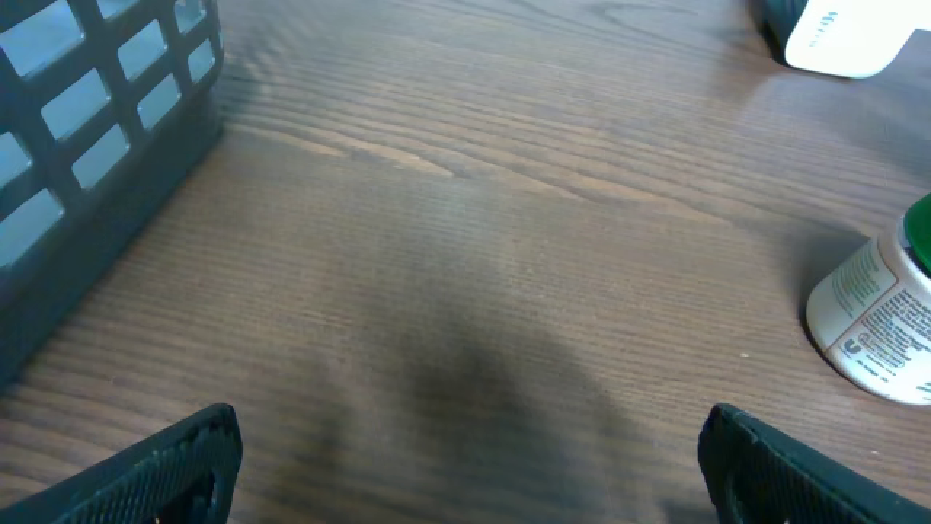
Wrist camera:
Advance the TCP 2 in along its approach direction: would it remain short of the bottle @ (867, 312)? Yes.
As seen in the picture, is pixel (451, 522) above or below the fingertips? Below.
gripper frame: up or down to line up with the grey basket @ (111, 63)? up
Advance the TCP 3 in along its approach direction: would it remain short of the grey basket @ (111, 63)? Yes.
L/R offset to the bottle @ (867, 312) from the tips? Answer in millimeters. right 164
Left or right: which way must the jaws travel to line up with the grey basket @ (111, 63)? left
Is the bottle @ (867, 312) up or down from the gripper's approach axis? down
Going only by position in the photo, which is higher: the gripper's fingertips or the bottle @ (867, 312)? The bottle @ (867, 312).
